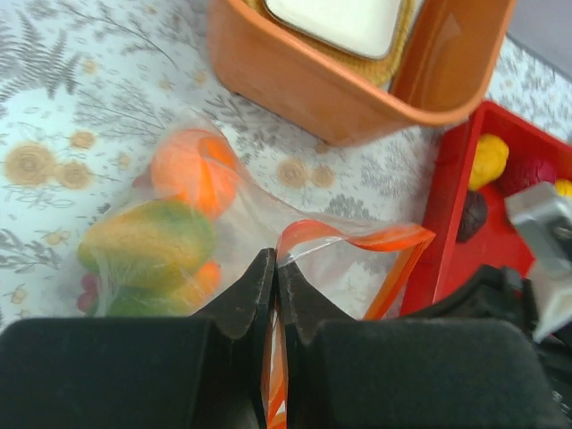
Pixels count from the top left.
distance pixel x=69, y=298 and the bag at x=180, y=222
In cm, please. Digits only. 14.7
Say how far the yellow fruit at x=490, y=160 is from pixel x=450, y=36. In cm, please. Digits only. 16.4
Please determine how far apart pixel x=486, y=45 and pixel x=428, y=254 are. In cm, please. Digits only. 23.5
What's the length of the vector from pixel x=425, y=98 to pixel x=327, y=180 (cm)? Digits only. 14.4
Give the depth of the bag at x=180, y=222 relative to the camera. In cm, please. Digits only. 32.0
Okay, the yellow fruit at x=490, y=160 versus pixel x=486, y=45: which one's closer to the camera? pixel x=486, y=45
